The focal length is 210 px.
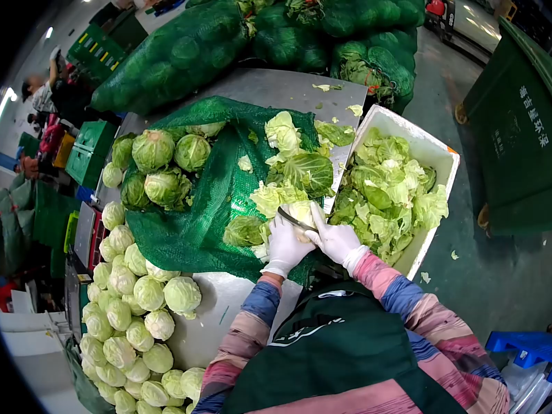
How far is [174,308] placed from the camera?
0.551 m

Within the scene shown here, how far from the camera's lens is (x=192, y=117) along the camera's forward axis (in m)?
0.606

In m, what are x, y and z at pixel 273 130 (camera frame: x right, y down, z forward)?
(-0.010, -0.236, 0.630)

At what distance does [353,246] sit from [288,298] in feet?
0.882

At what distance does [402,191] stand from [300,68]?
0.732 metres

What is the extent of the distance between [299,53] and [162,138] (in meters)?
0.710

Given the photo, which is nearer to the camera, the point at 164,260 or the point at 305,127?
the point at 164,260

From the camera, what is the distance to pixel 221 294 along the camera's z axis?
62.4 cm

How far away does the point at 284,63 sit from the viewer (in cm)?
84.0

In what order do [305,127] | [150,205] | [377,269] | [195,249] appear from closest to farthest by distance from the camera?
1. [377,269]
2. [195,249]
3. [305,127]
4. [150,205]

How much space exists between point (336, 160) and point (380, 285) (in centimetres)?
40.3

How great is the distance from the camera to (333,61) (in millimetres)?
756

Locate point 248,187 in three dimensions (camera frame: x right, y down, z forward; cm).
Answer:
(-8.9, -6.1, 67.4)

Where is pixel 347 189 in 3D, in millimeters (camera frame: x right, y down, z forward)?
(237, -60, 675)

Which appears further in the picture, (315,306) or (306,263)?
(306,263)

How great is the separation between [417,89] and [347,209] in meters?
1.624

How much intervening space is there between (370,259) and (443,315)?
0.630 feet

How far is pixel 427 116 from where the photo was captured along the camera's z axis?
1308 mm

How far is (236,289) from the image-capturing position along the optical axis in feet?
2.024

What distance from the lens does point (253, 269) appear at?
1.796 ft

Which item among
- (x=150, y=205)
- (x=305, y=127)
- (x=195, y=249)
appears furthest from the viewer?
(x=150, y=205)

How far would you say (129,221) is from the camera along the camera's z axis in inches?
21.97
